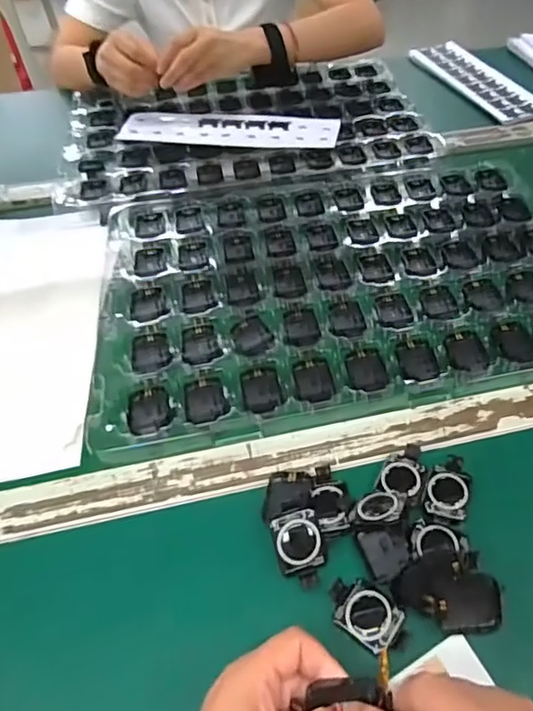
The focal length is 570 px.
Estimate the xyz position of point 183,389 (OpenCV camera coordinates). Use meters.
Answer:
(-0.067, 0.027, 0.499)

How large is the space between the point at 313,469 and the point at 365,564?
0.076 metres

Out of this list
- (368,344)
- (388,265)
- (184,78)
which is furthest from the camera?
(184,78)

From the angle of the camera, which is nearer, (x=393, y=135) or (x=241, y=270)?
(x=241, y=270)

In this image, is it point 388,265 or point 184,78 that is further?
point 184,78

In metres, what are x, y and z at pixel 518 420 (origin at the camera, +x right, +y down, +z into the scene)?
(0.208, 0.053, 0.449)

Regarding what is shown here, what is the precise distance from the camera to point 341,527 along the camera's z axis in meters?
0.403

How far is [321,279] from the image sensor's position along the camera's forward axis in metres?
0.574

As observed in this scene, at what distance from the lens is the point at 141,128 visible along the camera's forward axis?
30.97 inches

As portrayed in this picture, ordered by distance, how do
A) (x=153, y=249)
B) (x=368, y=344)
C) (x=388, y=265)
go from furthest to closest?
1. (x=153, y=249)
2. (x=388, y=265)
3. (x=368, y=344)

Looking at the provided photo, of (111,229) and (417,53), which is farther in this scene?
(417,53)

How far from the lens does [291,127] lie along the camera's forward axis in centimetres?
76.3

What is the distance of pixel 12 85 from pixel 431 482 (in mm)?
1722

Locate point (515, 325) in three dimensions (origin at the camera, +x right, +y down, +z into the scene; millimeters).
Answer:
(234, -28, 505)

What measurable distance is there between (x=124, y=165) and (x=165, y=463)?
43.6 centimetres

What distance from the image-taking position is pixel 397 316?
528mm

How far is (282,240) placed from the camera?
2.039 ft

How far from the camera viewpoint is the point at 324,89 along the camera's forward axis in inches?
33.46

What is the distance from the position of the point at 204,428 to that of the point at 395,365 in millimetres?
169

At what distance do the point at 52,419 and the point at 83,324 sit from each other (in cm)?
10.2

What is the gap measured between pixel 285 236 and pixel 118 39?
0.373m

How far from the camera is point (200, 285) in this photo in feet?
1.921

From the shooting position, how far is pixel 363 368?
19.31 inches
